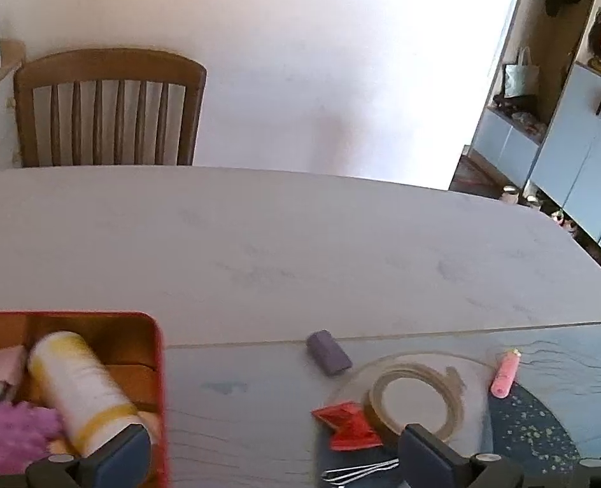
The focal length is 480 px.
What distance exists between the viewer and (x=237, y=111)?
1.220 m

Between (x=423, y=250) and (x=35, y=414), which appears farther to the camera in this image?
(x=423, y=250)

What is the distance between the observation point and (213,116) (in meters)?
1.208

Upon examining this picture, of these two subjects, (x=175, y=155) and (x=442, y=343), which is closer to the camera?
(x=442, y=343)

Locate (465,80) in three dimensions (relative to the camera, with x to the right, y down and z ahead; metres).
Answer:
(0.494, -0.507, 1.328)

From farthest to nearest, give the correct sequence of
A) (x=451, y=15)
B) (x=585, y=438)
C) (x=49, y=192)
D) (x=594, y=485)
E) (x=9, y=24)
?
(x=451, y=15)
(x=9, y=24)
(x=49, y=192)
(x=585, y=438)
(x=594, y=485)

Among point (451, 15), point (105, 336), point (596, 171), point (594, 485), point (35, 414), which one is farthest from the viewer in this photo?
point (596, 171)

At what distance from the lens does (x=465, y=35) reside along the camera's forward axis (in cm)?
123.6

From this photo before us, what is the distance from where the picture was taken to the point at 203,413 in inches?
12.18

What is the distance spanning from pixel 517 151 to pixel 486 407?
107.08 inches

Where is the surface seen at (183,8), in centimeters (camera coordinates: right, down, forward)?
(-26.6, -57.4, 102.2)

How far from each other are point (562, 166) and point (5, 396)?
2731mm

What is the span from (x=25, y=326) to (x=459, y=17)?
52.12 inches

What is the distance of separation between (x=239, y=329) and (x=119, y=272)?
0.126 metres

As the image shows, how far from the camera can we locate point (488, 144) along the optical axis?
2.958 m

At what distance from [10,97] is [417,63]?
3.425 feet

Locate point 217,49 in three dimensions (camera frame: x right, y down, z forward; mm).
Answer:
(-197, -491, 1107)

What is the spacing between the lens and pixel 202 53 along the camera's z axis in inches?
43.41

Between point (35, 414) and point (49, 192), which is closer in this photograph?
point (35, 414)

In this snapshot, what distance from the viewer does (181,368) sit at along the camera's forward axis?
1.112ft

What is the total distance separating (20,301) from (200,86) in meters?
0.797

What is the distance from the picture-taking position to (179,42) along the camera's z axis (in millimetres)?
1069

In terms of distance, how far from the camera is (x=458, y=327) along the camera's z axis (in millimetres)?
445
